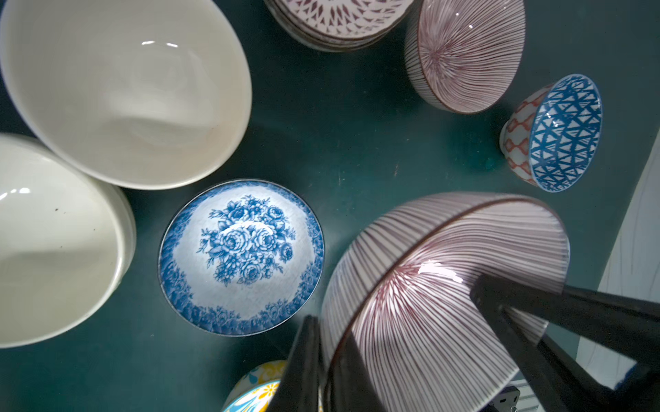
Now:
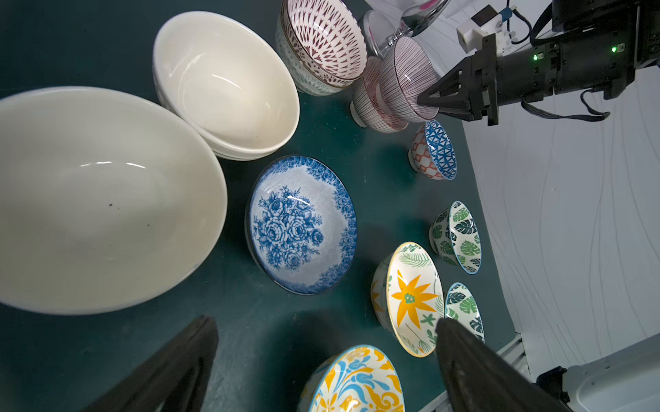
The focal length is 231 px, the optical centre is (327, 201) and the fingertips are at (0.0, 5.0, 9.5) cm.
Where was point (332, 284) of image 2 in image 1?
[268, 326]
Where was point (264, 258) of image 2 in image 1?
[209, 274]
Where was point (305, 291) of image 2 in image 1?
[229, 332]
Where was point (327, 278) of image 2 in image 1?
[267, 315]
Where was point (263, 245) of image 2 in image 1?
[215, 257]
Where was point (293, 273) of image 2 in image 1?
[241, 291]
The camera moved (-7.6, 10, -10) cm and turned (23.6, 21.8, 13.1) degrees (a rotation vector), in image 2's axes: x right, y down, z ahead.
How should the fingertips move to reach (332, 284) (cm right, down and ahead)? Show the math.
Match in image 1: (268, 326)
Lens distortion: small
With the camera's turn undone = (268, 326) rotated by (-23.6, -21.8, -13.1) degrees = (167, 593)
Disparity in y = 593 - 284 = 309 px
Pixels from centre = 593 - 201 = 392 px
Depth = (focal length * move down - pixels from centre * move ahead) / disparity = (231 * 10 - 392 * (-10)) / 309 = (2310 - (-3920)) / 309 = 6230 / 309 = 20.2 cm
Right of the camera: about 0.5 cm
Down from the camera: about 6.8 cm
Offset = (right, down, depth) - fingertips = (0.5, 6.8, 20.2) - (0.0, 5.0, 9.5) = (0.5, 1.8, 10.7) cm
Between the fingers? no
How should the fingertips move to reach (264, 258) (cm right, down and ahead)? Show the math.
Match in image 1: (209, 274)
Lens distortion: small
With the camera's turn undone = (209, 274) rotated by (-23.6, -21.8, -13.1) degrees = (31, 540)
Disparity in y = 540 - 258 = 282 px
Pixels from centre = 540 - 201 = 339 px
Depth = (focal length * move down - pixels from centre * move ahead) / disparity = (231 * 10 - 339 * (-10)) / 282 = (2310 - (-3390)) / 282 = 5700 / 282 = 20.2 cm
Right of the camera: about -5.5 cm
Down from the camera: about 4.7 cm
Offset = (right, down, depth) - fingertips = (-5.5, 4.7, 20.2) - (0.0, 5.0, 9.5) = (-5.5, -0.3, 10.7) cm
Between the fingers? no
